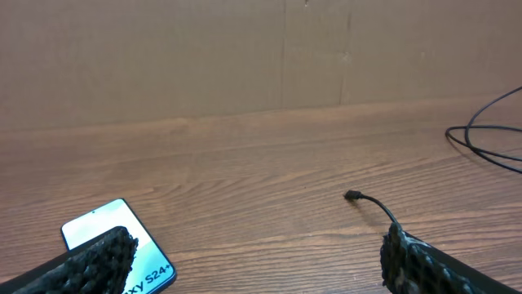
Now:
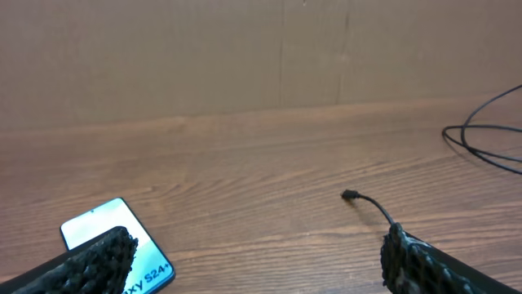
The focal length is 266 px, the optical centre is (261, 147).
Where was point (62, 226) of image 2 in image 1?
[63, 227]
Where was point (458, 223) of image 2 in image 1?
[464, 224]
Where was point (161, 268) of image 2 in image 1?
[162, 269]
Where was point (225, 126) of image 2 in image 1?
[227, 127]
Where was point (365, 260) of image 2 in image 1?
[370, 261]
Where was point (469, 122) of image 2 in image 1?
[472, 123]
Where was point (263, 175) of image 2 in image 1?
[265, 175]
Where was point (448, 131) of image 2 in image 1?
[451, 132]
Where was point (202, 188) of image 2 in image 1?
[204, 188]
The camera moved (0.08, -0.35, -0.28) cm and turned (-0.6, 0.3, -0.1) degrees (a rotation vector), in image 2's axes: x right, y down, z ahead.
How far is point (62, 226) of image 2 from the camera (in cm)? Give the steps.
Match in image 1: (63, 227)
Lens distortion: small
With the camera's turn undone = (63, 227) rotated by (0.6, -0.3, 0.1) degrees = (61, 224)
Disparity in y = 224 - 226 = -2 px, too small to triangulate
Estimated depth ≈ 31.6 cm
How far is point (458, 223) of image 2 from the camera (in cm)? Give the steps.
Match in image 1: (464, 224)
Lens distortion: small
With the camera's turn undone = (464, 224) rotated by (0.6, -0.3, 0.1) degrees = (461, 221)
Disparity in x = 461 - 458 = 3 px, too small to triangulate
Estimated depth ≈ 32.2 cm
